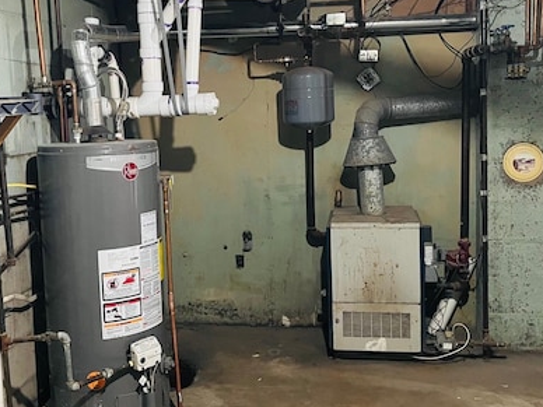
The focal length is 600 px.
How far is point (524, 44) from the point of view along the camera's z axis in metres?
3.18

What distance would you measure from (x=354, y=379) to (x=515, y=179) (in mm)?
1399

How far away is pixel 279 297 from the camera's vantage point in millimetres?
3931

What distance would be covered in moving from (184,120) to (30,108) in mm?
1794

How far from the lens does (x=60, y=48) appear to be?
304 centimetres

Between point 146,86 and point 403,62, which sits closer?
point 146,86

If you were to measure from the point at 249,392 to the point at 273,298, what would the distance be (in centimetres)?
94

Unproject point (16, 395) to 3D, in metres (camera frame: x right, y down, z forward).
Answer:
(-1.13, 0.85, 2.71)

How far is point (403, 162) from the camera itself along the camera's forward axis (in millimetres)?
3693

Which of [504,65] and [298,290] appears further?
[298,290]

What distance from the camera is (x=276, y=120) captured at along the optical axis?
3.75 m

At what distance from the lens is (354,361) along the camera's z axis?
11.1 ft

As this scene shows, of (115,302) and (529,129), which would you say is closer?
(115,302)

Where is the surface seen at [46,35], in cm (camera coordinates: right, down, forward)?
(-113, -84, 294)

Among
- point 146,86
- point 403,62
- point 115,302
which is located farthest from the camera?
point 403,62

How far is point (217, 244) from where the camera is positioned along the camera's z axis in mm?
3931

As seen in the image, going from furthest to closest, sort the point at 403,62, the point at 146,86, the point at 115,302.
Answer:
the point at 403,62, the point at 146,86, the point at 115,302

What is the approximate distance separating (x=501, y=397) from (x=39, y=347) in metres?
2.22

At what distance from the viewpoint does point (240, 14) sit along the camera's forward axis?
3.66 meters

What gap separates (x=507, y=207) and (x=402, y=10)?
51.3 inches

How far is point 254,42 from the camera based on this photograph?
3.67 m

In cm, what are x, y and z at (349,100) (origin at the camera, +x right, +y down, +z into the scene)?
(48, -64, 368)

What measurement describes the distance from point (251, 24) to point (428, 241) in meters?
1.63
